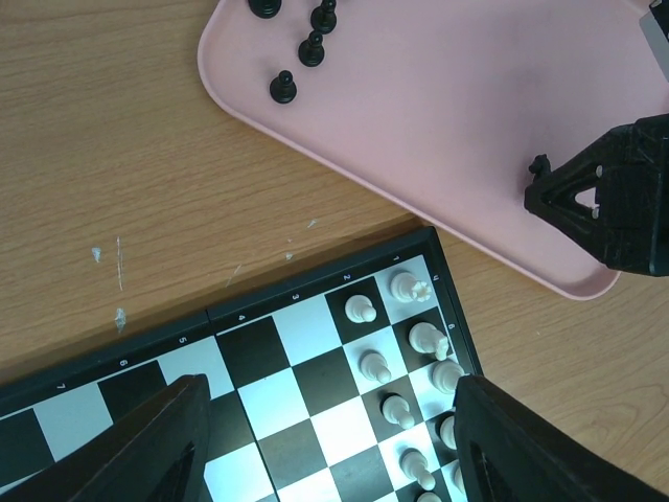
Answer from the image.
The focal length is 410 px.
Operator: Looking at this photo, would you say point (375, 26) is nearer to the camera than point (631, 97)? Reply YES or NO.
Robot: YES
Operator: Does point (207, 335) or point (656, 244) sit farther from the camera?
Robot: point (207, 335)
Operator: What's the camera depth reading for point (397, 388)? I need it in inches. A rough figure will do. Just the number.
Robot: 10
